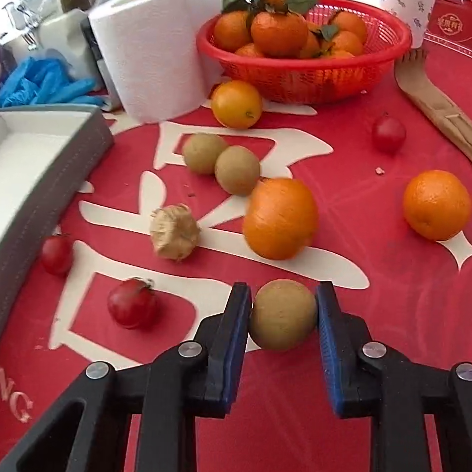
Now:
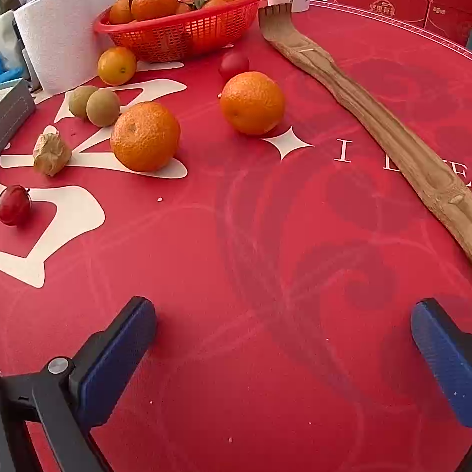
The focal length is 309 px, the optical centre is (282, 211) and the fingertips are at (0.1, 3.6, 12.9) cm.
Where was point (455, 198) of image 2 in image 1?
out of view
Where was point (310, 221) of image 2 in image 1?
out of view
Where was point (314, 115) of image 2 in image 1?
out of view
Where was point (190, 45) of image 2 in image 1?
[329, 93]
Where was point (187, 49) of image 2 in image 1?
[325, 96]
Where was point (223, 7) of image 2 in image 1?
[376, 57]
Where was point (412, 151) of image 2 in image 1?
out of view
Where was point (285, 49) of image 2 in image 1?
[431, 112]
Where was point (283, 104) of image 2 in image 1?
[469, 212]
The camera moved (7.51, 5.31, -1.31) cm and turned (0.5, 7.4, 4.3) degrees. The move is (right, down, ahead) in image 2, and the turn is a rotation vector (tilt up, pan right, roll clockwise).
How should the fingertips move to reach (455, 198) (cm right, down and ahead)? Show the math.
In image 1: out of view, so can't triangulate
Depth: about 13.7 cm
Right of the camera: about 8.6 cm
Down from the camera: about -0.7 cm
From the fingertips = (right, down, depth) - fingertips = (8.6, -0.7, 13.7) - (0.1, 3.6, 12.9) = (8.5, -4.3, 0.8) cm
Is that point where the fingertips would close? no
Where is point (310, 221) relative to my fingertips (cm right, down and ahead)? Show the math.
In image 1: out of view, so can't triangulate
Depth: about 13.9 cm
Right of the camera = (x - centre x) * depth / focal length = (310 - 282) * 13.9 / 309 = 1.3 cm
Down from the camera = (y - centre y) * depth / focal length = (221 - 211) * 13.9 / 309 = 0.4 cm
From the fingertips = (right, down, depth) - fingertips = (1.3, 0.4, 13.9) - (0.1, 3.6, 12.9) = (1.2, -3.2, 1.0) cm
Is that point where the fingertips would close? no
